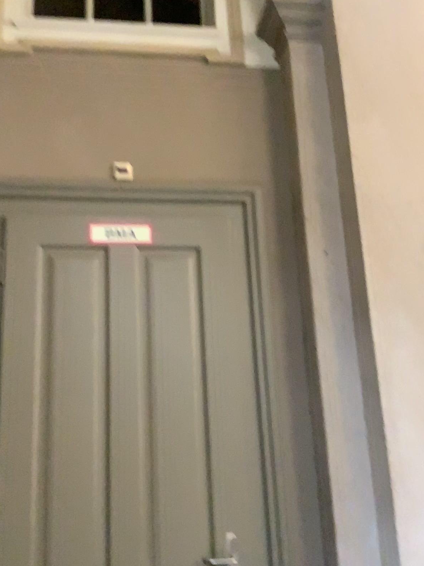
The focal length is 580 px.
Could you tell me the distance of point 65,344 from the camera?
2499mm

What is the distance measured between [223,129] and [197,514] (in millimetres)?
1901

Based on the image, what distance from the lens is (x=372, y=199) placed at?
2.67 m

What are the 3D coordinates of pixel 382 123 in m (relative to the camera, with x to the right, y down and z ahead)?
(0.81, -0.75, 2.79)

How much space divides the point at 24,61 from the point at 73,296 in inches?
51.3

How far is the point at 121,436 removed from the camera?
2426mm

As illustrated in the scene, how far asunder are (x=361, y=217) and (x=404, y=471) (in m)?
1.10

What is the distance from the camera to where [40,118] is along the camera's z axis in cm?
290

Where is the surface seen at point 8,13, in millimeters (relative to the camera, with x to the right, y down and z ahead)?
(-1057, -1399, 3029)

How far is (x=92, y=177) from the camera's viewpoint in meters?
2.83

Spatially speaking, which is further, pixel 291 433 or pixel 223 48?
pixel 223 48

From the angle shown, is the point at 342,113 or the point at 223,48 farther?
the point at 223,48

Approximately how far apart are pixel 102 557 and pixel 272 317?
1.27m

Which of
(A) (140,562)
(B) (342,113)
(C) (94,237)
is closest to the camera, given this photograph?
(A) (140,562)

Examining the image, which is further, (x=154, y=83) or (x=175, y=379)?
(x=154, y=83)

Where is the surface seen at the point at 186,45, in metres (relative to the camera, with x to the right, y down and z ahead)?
(-0.14, -1.27, 3.14)

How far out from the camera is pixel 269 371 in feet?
8.58

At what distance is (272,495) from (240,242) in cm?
115

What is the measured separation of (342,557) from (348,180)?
168 cm

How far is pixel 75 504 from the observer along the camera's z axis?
2.32 meters

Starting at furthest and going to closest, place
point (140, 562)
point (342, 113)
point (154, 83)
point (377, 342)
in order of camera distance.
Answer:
point (154, 83), point (342, 113), point (377, 342), point (140, 562)

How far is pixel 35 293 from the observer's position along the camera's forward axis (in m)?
2.53

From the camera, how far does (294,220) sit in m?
2.87
